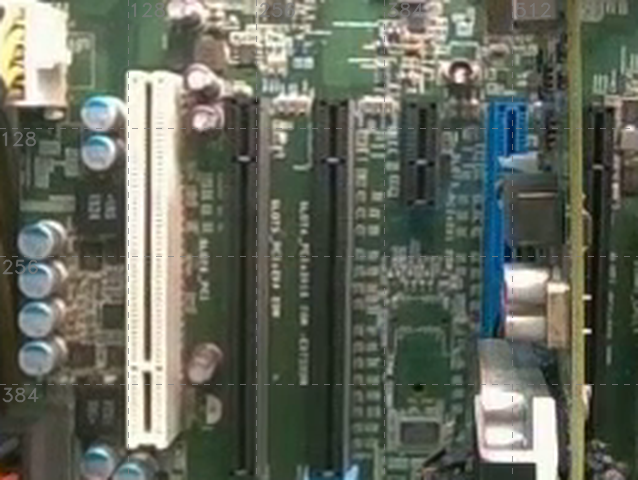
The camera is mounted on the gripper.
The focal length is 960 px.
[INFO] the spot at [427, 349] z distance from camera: 23.4 centimeters
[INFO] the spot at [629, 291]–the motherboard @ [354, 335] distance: 6.8 centimeters
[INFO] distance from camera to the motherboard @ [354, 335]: 23.6 centimeters
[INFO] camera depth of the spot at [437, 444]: 23.7 centimeters
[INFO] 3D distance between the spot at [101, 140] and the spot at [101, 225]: 2.0 centimeters
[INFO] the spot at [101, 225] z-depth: 23.5 centimeters
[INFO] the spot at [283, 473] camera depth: 24.1 centimeters
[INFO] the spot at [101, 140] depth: 22.9 centimeters
